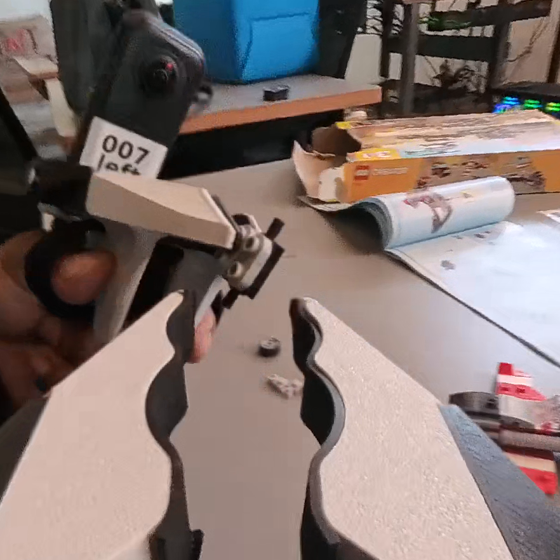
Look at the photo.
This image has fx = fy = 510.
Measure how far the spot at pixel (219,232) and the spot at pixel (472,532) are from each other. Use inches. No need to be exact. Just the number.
4

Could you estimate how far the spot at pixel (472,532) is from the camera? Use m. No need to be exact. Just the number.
0.07

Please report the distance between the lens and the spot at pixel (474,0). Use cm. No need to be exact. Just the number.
286

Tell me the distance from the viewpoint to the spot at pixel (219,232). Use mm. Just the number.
141

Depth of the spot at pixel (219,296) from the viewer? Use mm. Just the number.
195

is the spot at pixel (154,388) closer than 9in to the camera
Yes

